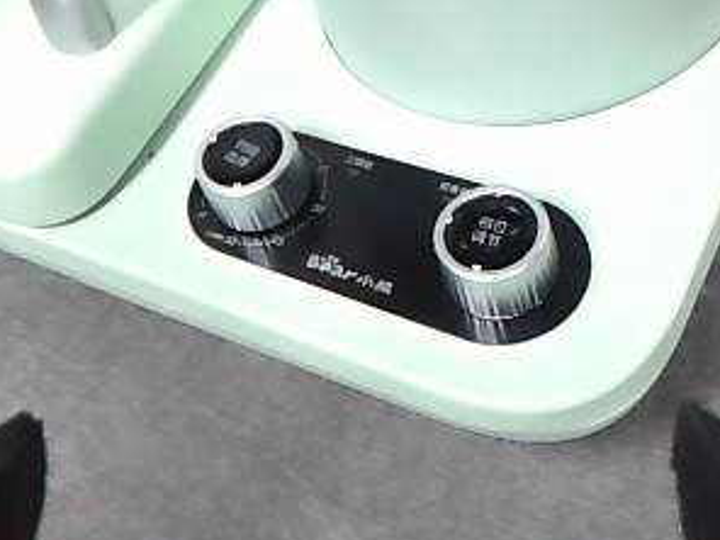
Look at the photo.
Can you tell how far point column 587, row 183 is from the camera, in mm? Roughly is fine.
328

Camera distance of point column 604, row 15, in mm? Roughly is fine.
309

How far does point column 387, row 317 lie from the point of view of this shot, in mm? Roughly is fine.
320

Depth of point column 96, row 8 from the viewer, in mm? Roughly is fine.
354

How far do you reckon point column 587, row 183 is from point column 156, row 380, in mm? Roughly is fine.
169

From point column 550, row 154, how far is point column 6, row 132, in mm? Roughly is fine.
176

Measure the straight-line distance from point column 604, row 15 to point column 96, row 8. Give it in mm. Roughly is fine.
164

